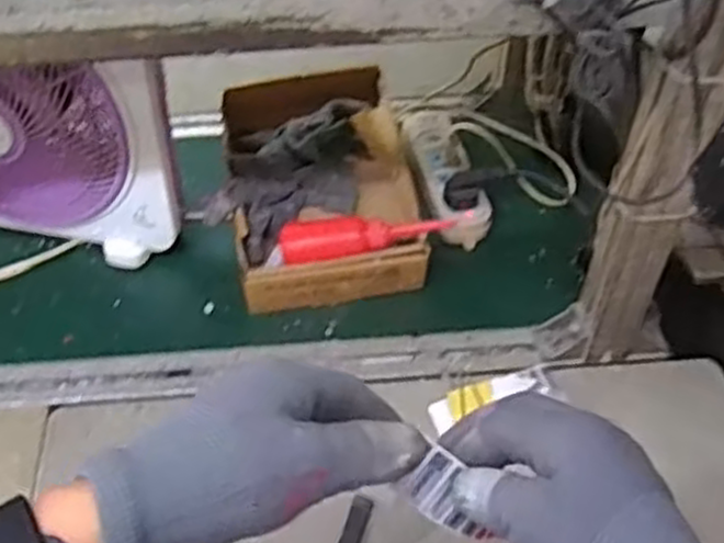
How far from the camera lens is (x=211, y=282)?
81.0 centimetres

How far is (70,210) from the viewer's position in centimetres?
78.1

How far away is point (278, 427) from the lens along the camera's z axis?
1.096ft

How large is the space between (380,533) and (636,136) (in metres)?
0.360

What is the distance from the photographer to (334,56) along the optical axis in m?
0.940

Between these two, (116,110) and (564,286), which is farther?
(564,286)

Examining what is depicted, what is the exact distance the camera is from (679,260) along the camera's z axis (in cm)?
84.9

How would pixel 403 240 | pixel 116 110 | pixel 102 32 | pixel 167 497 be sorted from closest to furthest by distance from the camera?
pixel 167 497 → pixel 102 32 → pixel 116 110 → pixel 403 240

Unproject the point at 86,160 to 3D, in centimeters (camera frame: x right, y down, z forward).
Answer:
(-26.0, -10.6, 73.4)

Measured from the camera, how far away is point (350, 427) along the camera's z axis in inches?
13.85

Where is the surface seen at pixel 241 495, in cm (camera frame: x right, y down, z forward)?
(-4.6, 8.2, 31.8)

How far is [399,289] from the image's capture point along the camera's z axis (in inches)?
30.74

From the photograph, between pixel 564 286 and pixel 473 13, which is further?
pixel 564 286

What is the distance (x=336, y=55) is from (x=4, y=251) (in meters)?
0.437

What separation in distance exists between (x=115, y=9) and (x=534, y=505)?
0.354 metres

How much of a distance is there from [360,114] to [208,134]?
0.733 ft

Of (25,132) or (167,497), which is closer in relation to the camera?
(167,497)

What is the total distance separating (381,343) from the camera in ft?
2.529

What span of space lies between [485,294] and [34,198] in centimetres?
45.5

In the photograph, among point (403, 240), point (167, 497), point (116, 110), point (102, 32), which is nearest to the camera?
point (167, 497)

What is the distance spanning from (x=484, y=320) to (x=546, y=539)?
45.1 centimetres

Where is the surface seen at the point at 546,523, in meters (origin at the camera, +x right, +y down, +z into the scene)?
(0.073, 0.097, 0.345)

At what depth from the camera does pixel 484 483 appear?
37.9 cm
